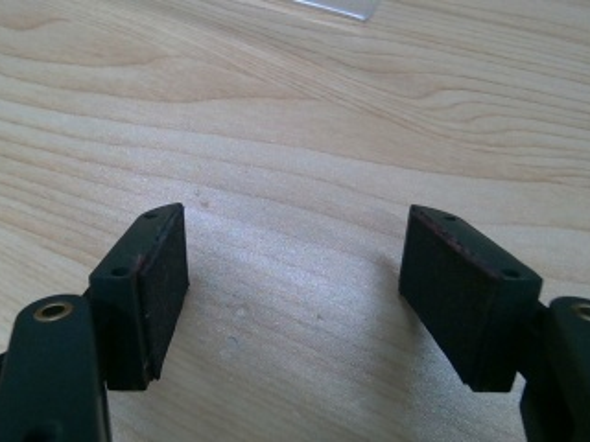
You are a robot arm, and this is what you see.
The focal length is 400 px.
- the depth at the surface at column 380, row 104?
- The surface at column 380, row 104 sits about 0.144 m away.
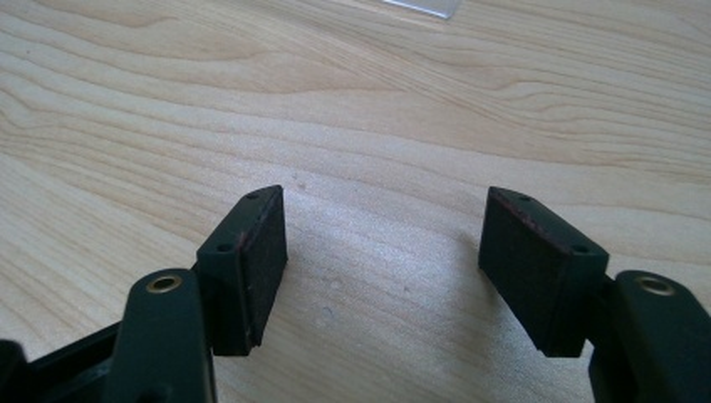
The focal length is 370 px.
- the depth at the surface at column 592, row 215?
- The surface at column 592, row 215 sits about 0.116 m away.
